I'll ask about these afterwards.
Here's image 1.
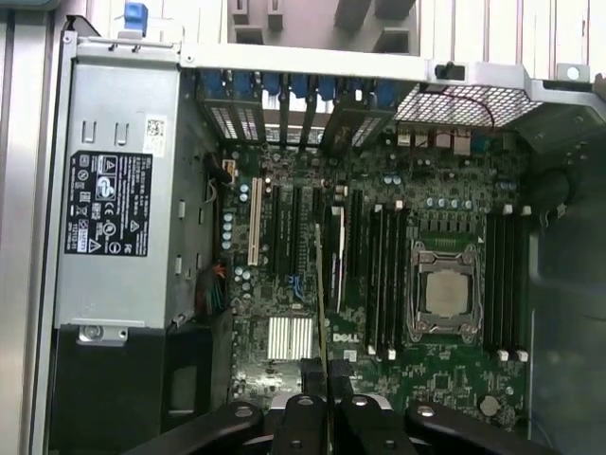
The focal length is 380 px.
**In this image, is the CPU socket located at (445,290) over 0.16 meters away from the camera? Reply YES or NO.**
YES.

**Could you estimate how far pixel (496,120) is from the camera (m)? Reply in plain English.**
I'd say 0.345 meters.

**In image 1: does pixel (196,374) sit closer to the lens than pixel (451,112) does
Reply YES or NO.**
YES.

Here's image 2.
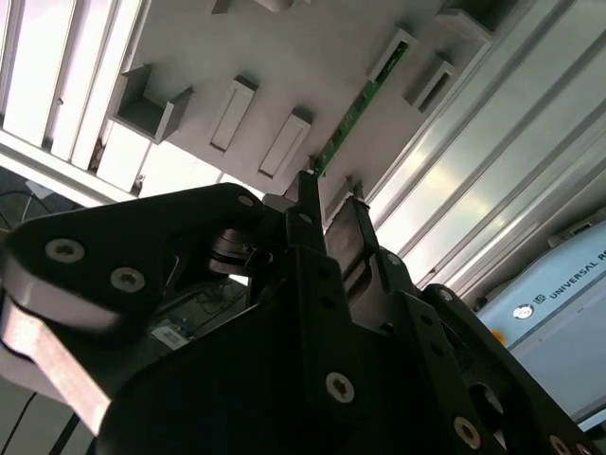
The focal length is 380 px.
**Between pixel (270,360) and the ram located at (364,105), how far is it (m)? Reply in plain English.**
roughly 0.232 meters

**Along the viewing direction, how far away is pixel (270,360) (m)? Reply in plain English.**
0.073 meters, roughly.

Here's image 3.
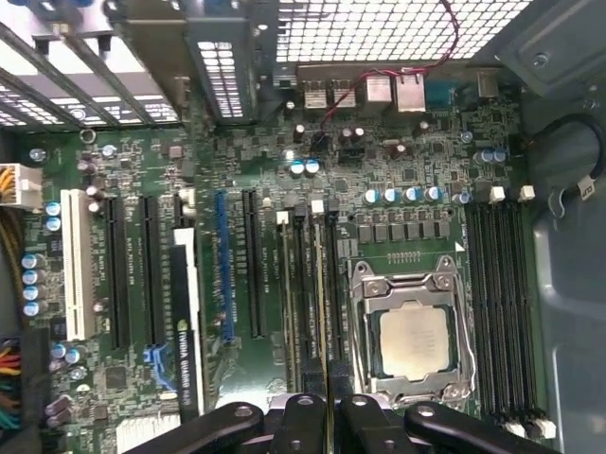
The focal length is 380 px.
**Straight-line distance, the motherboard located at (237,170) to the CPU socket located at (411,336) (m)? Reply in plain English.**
Looks like 0.150 meters.

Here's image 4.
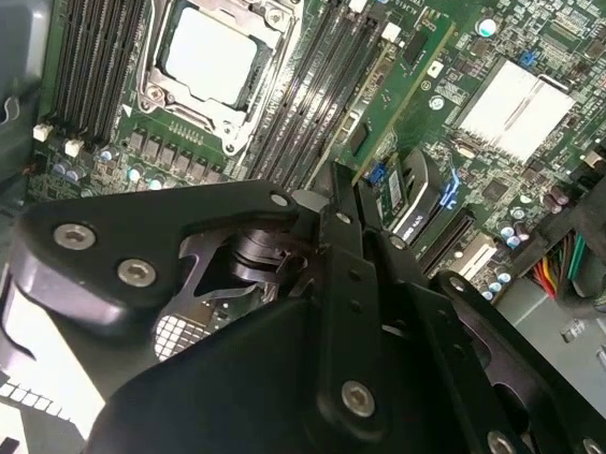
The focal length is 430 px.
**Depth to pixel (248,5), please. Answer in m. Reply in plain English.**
Estimated at 0.215 meters.

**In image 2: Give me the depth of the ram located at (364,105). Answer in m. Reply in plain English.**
Looks like 0.270 meters.

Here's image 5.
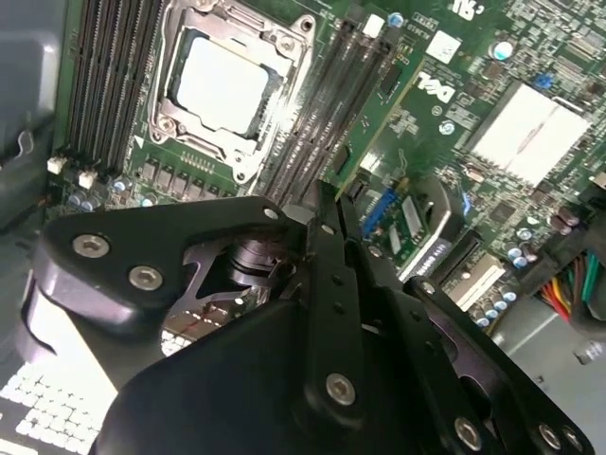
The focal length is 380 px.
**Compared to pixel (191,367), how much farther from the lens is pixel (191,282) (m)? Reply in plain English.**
Depth difference is 0.032 meters.

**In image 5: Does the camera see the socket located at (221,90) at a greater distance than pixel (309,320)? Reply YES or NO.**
YES.

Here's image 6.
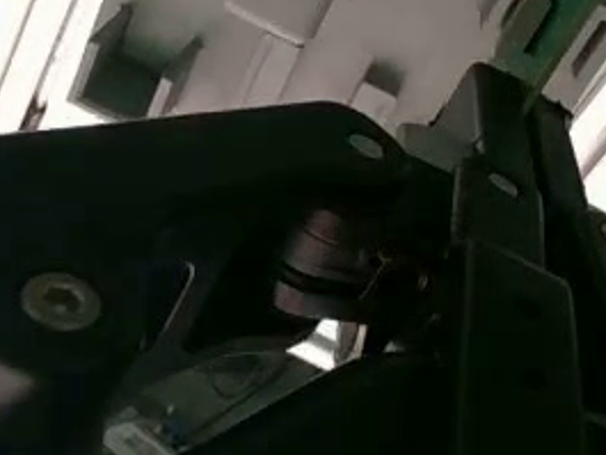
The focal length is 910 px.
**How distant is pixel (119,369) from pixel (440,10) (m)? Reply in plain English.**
Approximately 0.332 meters.

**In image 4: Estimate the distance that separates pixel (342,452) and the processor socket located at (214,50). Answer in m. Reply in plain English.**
Around 0.215 meters.

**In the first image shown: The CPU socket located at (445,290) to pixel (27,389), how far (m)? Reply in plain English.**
Approximately 0.432 meters.

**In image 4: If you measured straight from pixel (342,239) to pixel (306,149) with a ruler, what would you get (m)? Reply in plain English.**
approx 0.143 meters

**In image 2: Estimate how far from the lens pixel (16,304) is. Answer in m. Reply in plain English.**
Estimated at 0.068 meters.

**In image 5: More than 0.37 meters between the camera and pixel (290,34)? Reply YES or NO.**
NO.

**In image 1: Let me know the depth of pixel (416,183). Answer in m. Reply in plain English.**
Depth: 0.391 meters.

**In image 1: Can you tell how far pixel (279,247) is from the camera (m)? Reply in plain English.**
It's 0.380 meters away.

